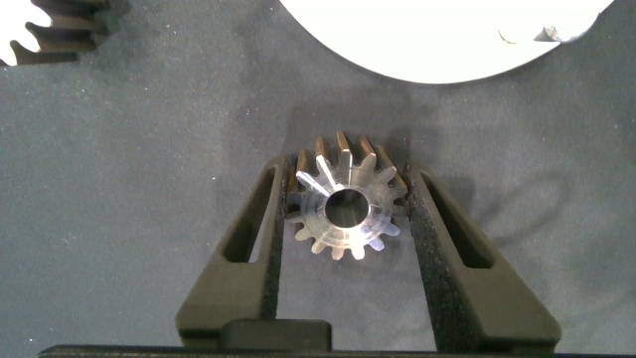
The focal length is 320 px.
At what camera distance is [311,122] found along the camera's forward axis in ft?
0.393

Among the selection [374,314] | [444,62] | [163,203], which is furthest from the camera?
[374,314]

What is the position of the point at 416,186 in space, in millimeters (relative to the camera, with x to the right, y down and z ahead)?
(33, 3, 108)

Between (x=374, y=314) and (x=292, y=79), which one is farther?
(x=374, y=314)

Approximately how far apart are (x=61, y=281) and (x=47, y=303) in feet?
0.052

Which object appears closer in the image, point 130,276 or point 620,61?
point 620,61

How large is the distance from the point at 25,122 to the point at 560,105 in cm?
19.9

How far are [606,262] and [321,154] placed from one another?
0.484ft

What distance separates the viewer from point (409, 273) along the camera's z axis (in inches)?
5.86

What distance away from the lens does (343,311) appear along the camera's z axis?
0.514 feet

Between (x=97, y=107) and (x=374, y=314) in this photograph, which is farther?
(x=374, y=314)

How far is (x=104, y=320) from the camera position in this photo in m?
0.154

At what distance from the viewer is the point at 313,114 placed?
0.389ft

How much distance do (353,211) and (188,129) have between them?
0.226 feet

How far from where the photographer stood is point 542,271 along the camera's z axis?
0.495 feet

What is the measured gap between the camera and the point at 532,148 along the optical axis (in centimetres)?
12.7

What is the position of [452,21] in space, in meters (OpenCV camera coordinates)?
(0.043, -0.050, 0.102)

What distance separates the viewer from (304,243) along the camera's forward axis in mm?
140

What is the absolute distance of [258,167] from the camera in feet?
0.414

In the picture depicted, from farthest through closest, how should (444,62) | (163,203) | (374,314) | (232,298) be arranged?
(374,314) → (163,203) → (444,62) → (232,298)

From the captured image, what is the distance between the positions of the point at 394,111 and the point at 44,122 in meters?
0.129

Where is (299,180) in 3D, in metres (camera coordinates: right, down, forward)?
(-0.006, 0.001, 0.112)

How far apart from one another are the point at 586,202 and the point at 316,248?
0.387 ft
